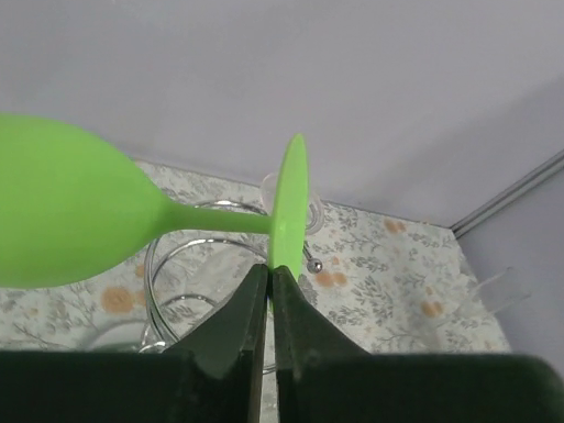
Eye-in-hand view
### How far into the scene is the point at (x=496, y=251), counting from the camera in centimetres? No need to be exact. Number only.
107

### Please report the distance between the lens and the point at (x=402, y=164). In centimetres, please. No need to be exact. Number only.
87

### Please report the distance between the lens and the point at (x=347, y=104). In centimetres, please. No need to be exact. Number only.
70

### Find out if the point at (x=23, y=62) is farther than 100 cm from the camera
No

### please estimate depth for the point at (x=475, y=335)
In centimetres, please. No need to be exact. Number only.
91

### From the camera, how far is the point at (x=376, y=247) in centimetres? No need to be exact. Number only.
90

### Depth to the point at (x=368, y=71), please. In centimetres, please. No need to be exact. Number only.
65

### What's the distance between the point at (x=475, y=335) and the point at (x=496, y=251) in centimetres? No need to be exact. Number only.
26

